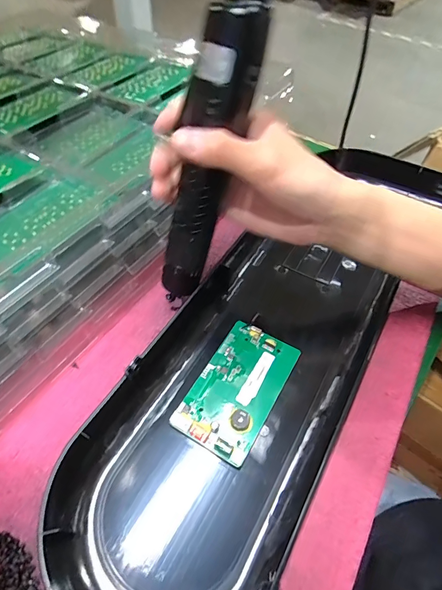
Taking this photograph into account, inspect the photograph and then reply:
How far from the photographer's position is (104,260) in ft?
0.962

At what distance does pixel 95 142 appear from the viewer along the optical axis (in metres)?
0.362

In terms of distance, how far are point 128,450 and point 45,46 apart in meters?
0.525

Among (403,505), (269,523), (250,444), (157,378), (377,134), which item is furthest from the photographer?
(377,134)

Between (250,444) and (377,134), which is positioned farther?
(377,134)

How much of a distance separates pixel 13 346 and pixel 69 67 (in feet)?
1.196

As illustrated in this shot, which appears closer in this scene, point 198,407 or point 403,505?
point 198,407

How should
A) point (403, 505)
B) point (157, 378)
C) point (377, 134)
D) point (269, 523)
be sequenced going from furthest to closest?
point (377, 134), point (403, 505), point (157, 378), point (269, 523)

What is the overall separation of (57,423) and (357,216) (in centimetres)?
26.4

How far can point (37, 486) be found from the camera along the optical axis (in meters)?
0.241

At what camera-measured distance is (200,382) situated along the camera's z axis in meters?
0.286

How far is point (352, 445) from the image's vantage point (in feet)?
0.879

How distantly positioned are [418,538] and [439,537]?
2.0cm

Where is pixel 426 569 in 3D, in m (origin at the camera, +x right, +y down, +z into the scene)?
(0.196, 0.263, 0.350)

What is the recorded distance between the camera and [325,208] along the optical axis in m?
0.244

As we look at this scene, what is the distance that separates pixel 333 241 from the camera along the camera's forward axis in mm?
270

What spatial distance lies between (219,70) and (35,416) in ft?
0.878

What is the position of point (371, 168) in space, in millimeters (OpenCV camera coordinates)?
(176, -147, 440)

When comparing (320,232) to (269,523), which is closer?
(269,523)

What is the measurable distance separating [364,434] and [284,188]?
18.7 centimetres

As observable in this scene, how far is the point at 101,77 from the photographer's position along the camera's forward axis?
42.4cm

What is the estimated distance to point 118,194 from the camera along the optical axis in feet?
1.000

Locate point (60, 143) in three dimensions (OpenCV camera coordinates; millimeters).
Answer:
(-161, -151, 362)
